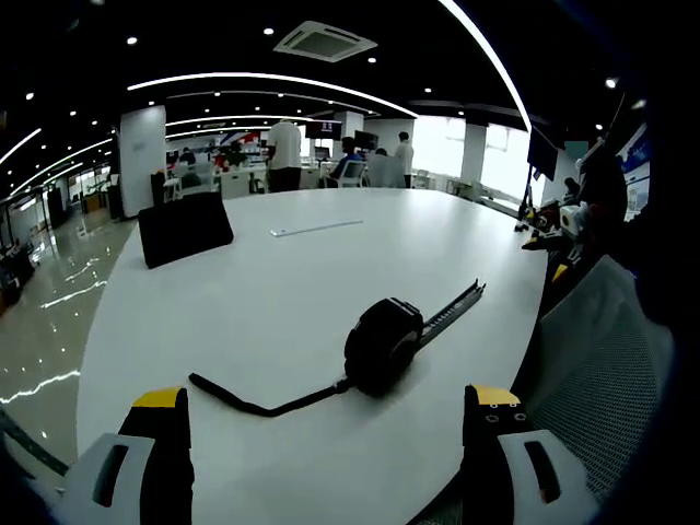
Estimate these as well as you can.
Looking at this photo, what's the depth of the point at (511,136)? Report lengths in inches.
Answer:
about 141.5 inches
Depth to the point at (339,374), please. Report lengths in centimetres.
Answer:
about 23.5 centimetres
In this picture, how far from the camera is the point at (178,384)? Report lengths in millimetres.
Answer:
about 188 millimetres
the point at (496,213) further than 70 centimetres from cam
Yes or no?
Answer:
yes
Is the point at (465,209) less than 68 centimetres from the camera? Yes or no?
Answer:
no
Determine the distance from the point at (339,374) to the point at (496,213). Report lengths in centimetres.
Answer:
about 160.5 centimetres
